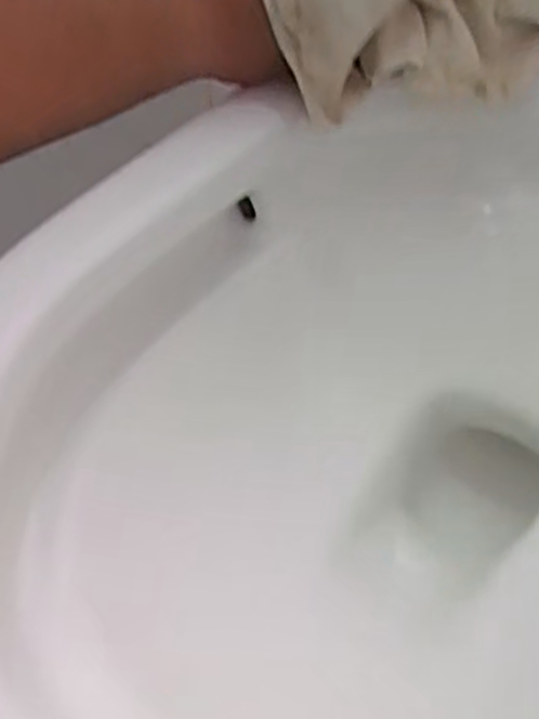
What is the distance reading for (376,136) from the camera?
1.286ft

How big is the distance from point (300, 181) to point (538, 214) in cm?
12.9

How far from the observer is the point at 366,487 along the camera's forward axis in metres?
0.487

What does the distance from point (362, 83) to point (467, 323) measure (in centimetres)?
14.8

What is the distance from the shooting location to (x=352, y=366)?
0.463m

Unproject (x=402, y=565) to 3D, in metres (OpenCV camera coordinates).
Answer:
(0.080, 0.126, 0.461)

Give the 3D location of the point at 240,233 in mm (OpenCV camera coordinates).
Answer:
(-15, -62, 397)

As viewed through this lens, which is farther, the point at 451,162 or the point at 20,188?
the point at 20,188

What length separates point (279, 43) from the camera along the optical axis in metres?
0.346

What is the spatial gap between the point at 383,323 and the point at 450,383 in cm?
5.7

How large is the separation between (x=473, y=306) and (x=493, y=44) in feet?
0.438

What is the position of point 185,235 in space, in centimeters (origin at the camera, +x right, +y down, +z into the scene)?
(-3.9, -5.5, 35.6)

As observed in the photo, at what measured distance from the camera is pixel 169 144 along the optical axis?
367 millimetres

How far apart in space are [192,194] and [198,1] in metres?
0.078

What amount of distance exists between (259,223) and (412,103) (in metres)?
0.093

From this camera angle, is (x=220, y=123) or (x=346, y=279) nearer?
(x=220, y=123)

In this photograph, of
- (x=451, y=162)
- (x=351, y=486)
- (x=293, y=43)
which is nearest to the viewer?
(x=293, y=43)

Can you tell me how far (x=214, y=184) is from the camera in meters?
0.359

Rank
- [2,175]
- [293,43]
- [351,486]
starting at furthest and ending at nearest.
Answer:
1. [2,175]
2. [351,486]
3. [293,43]

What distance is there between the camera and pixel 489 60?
0.389m

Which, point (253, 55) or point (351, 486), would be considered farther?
point (351, 486)

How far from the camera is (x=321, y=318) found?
1.458 ft

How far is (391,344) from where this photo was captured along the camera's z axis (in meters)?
0.458
